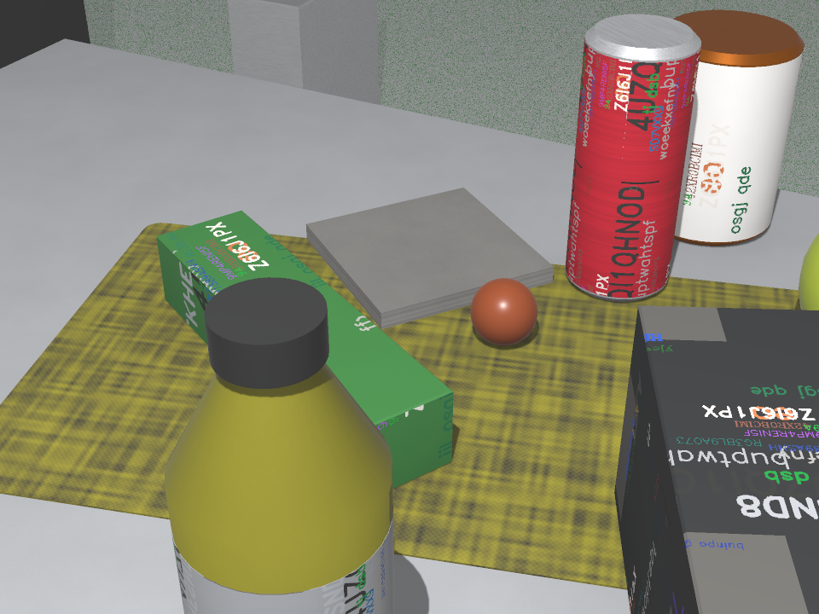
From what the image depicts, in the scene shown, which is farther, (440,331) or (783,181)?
(783,181)

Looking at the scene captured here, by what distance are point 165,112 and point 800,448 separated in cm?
54.7

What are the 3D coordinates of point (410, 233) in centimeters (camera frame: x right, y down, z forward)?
(0.1, -4.0, 62.8)

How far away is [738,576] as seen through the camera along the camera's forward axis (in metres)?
0.309

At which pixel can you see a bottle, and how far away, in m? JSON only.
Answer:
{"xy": [279, 469], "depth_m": 0.285}

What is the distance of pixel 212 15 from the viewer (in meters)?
3.217

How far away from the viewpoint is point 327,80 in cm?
232.9

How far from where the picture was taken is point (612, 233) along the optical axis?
56.4cm

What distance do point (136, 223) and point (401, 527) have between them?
28.8 centimetres

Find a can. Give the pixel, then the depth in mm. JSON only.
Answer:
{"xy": [630, 153], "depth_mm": 539}

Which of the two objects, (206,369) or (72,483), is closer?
(72,483)

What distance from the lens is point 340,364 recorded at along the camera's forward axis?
0.479 meters

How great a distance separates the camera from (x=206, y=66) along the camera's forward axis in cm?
290.3

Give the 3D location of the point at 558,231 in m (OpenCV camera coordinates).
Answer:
(0.083, -0.042, 0.650)

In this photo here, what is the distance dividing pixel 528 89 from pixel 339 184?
84.68 inches

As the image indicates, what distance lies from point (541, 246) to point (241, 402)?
0.374m

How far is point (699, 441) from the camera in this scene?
0.355 meters

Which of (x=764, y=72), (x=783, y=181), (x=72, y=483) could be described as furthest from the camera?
(x=783, y=181)

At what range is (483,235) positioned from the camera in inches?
24.62
